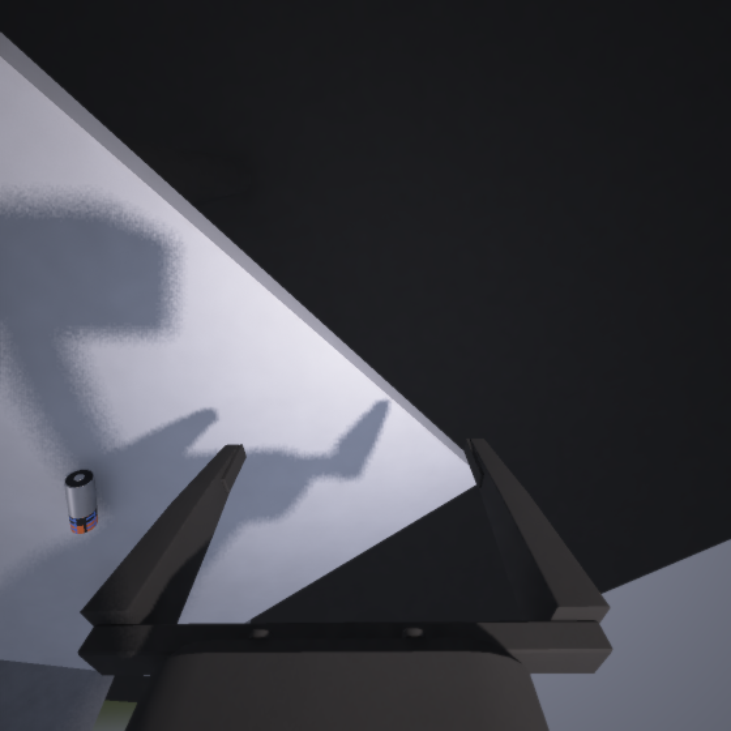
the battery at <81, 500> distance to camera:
25 centimeters
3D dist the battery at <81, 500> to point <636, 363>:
207 centimeters
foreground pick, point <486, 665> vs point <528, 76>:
point <486, 665>
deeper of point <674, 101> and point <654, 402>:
point <654, 402>
